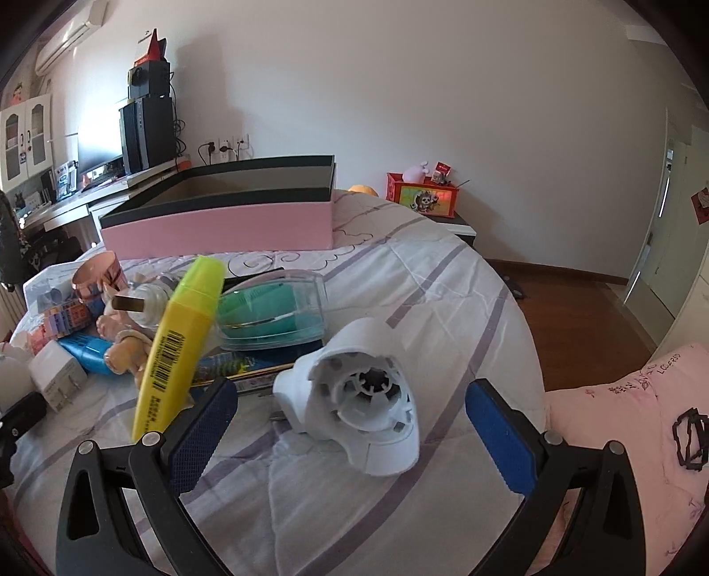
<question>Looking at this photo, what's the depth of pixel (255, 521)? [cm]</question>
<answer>The distance from the camera to pixel (255, 521) is 7.5 centimeters.</answer>
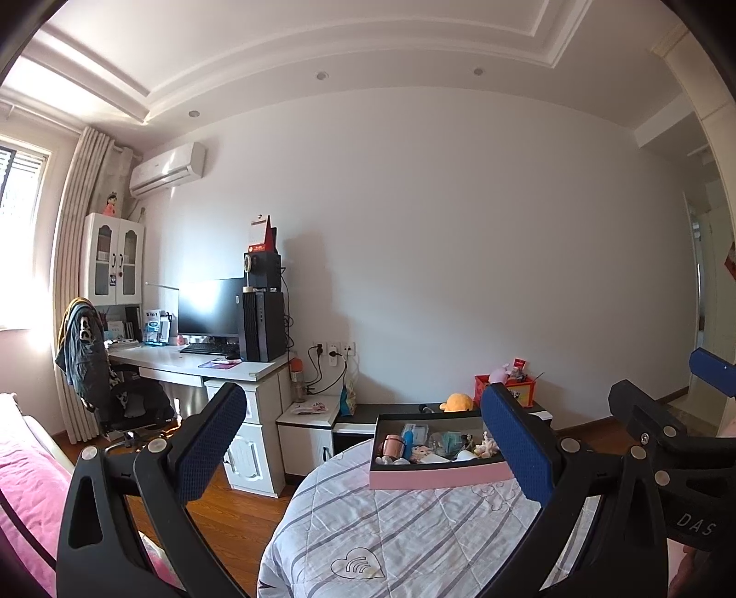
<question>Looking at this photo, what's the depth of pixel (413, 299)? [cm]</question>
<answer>The distance from the camera to pixel (413, 299) is 164.2 centimeters.</answer>
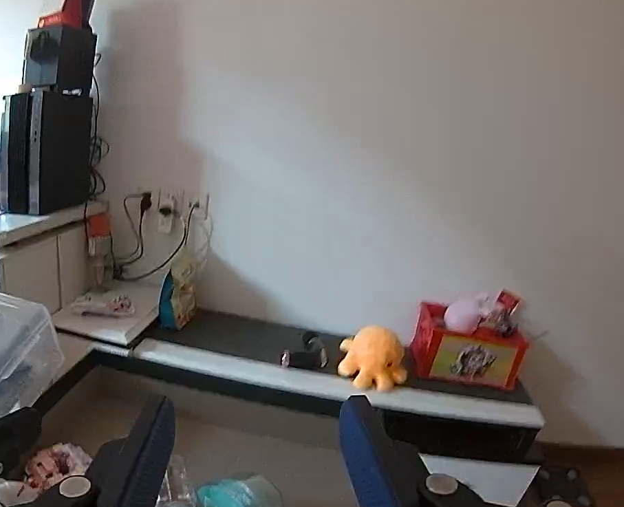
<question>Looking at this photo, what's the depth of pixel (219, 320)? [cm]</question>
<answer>The distance from the camera to pixel (219, 320) is 133.1 centimeters.</answer>
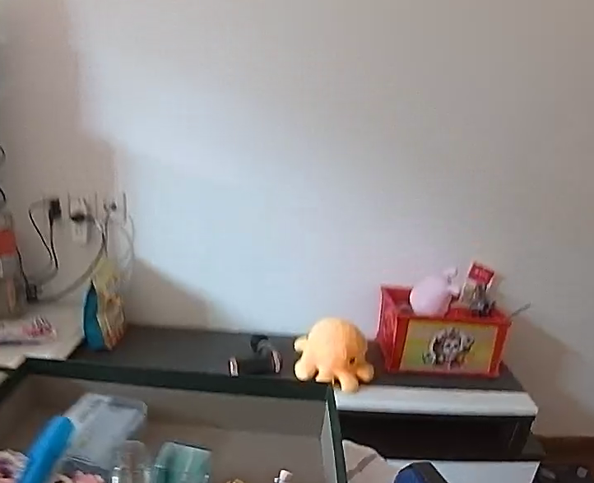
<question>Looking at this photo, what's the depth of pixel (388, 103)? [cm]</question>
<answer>The distance from the camera to pixel (388, 103) is 134.8 centimeters.</answer>
